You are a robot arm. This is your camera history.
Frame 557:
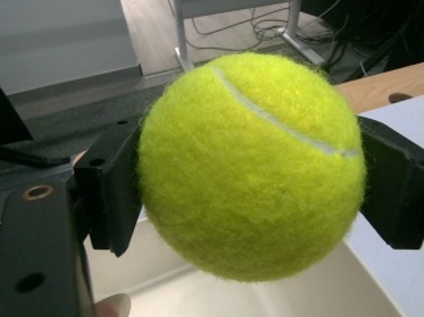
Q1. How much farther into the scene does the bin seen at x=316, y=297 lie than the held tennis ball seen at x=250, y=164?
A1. It's 5 inches deeper.

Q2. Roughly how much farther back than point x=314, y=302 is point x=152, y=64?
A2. Looks like 64 inches.

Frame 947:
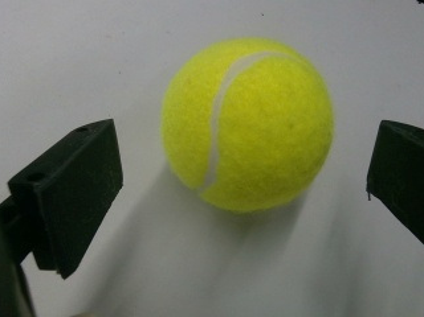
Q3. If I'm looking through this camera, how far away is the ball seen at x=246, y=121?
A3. Estimated at 3 inches.

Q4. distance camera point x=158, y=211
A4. I'd say 5 inches.

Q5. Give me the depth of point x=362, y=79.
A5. Approximately 7 inches.

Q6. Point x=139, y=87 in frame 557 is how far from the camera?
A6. 66 inches from the camera.

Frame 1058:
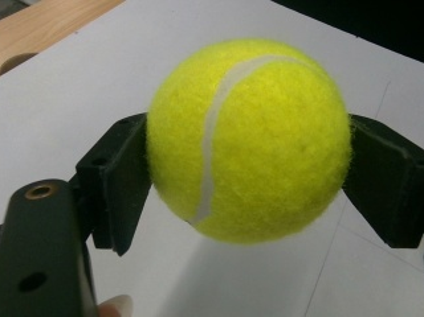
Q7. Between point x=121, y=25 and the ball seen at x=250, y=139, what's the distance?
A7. roughly 12 inches

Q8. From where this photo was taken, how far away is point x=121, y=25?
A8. Around 12 inches.

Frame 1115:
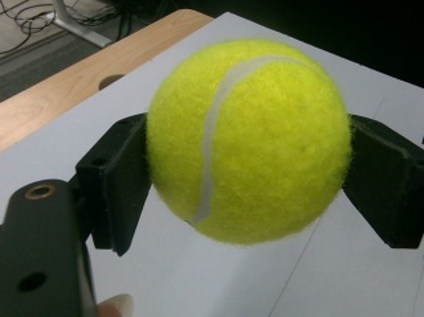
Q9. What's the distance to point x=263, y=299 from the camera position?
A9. Point x=263, y=299 sits about 9 inches away.

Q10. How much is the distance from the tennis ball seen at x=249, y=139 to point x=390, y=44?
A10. Approximately 39 inches.

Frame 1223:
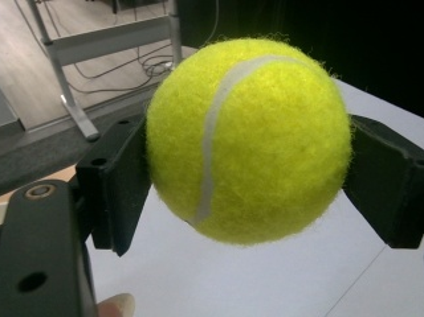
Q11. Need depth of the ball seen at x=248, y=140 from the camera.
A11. Around 3 inches.

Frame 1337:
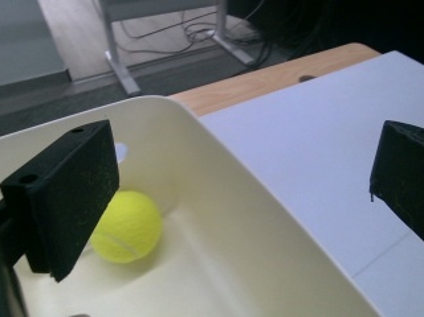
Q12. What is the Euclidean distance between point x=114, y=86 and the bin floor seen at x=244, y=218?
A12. About 64 inches, straight-line.

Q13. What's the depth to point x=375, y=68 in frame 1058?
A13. Around 12 inches.

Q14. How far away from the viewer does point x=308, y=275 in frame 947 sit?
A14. 5 inches from the camera.

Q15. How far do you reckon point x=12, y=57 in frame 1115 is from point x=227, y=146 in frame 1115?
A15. ~74 inches

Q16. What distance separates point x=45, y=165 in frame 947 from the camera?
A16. 3 inches, roughly.

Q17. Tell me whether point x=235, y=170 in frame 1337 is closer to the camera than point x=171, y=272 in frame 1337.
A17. Yes

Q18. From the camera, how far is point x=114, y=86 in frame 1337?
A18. About 66 inches from the camera.

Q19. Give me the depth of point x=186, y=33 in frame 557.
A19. Around 83 inches.

